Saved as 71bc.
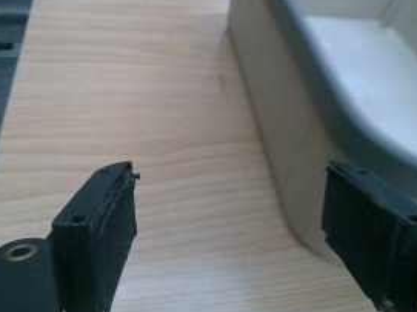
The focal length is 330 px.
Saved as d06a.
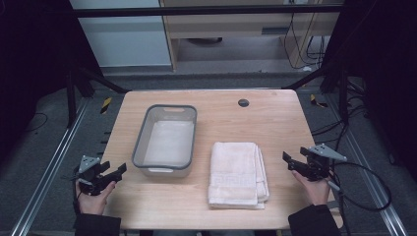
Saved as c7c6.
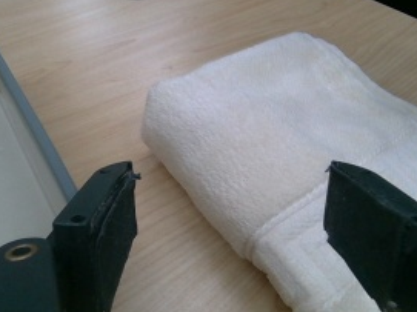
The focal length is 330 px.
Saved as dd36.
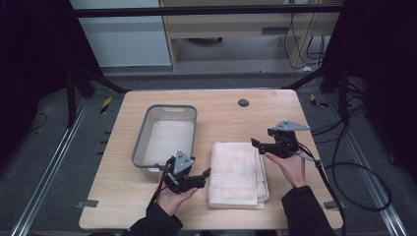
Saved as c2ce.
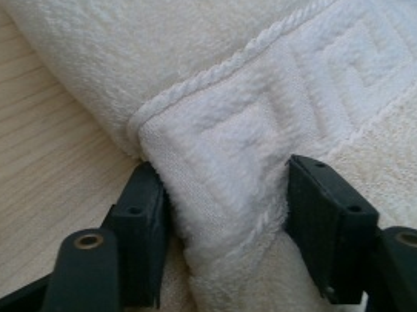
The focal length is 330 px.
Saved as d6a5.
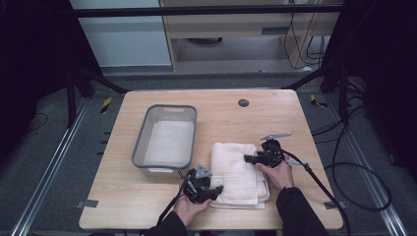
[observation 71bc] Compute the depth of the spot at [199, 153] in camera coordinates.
around 21.0 cm

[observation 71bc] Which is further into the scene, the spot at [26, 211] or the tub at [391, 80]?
the tub at [391, 80]

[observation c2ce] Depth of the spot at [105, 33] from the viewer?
around 9.3 cm

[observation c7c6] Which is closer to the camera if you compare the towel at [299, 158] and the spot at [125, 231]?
the spot at [125, 231]

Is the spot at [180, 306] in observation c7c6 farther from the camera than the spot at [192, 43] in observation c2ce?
yes

